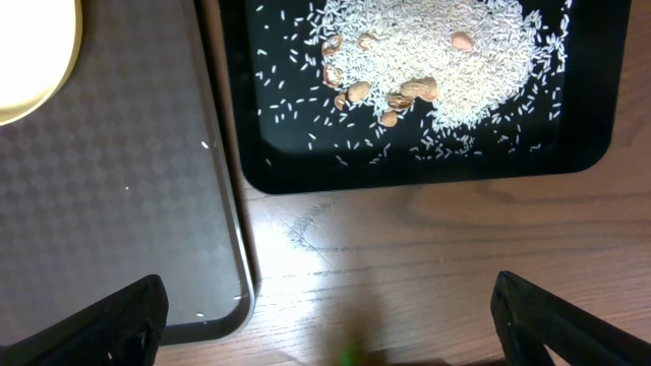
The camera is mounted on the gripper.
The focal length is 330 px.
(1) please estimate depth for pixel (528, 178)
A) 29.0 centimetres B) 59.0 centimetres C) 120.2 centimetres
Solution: A) 29.0 centimetres
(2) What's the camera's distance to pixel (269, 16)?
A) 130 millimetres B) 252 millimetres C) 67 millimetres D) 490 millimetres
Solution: B) 252 millimetres
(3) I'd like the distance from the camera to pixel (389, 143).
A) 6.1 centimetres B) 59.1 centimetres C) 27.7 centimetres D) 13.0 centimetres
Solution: C) 27.7 centimetres
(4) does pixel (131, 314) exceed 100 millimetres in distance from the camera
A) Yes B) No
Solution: B) No
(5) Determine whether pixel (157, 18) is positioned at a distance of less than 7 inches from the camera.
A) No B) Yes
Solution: A) No
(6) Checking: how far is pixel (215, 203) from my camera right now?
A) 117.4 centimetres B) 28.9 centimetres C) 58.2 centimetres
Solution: B) 28.9 centimetres
